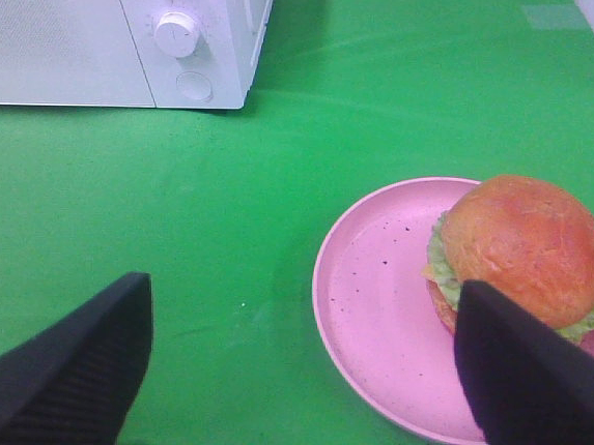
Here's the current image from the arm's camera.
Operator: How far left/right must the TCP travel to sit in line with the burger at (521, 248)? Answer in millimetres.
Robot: 129 mm right
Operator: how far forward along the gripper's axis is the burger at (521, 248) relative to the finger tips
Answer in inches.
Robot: 6.6 in
